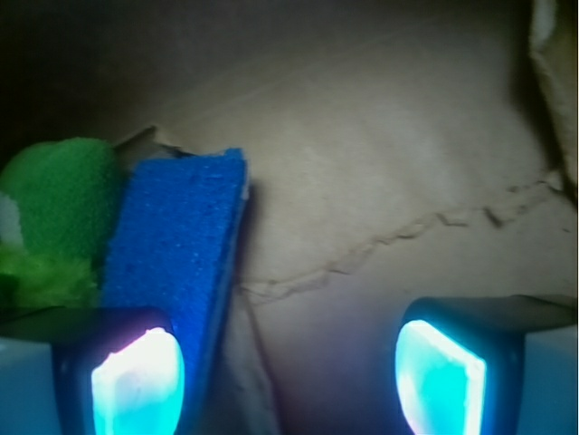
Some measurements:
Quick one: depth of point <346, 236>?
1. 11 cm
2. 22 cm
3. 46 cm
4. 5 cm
1. 11 cm
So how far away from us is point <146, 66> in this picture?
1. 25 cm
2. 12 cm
2. 12 cm
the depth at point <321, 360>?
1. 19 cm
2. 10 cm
2. 10 cm
